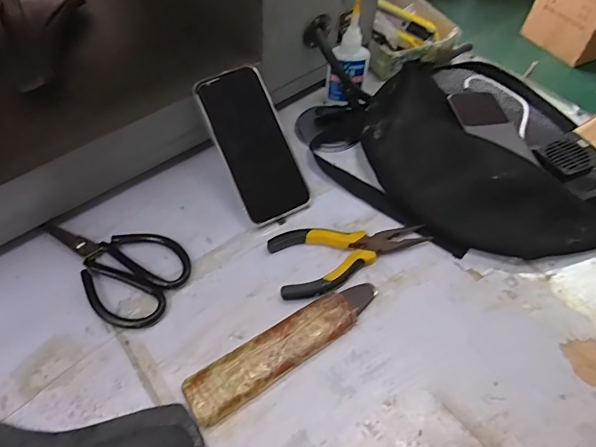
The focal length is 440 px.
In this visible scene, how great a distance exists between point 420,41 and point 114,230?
47.9 centimetres

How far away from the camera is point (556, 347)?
40.8 cm

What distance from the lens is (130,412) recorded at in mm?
347

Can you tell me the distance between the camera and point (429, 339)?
0.402 meters

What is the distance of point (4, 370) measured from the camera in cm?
36.0

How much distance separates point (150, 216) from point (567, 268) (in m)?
0.417

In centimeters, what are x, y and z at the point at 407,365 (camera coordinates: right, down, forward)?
(8.9, 11.9, 38.7)

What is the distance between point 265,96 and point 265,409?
0.309 meters

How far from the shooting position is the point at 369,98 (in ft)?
1.800

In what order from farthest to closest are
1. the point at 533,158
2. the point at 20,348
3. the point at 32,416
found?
1. the point at 533,158
2. the point at 20,348
3. the point at 32,416

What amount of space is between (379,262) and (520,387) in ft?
0.491

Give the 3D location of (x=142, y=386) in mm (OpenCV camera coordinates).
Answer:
(-134, 139, 361)

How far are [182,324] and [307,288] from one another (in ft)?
0.394

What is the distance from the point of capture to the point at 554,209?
45.7cm

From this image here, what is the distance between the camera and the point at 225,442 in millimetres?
341

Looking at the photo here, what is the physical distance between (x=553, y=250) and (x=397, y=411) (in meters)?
0.221

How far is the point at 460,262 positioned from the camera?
450 mm

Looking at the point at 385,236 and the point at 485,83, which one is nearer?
the point at 385,236

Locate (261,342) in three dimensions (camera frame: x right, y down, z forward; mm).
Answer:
(-33, 101, 375)

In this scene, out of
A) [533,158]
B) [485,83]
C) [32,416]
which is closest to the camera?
[32,416]

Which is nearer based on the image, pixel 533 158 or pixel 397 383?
pixel 397 383

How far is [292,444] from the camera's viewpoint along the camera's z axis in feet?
1.134

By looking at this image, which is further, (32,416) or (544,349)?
(544,349)
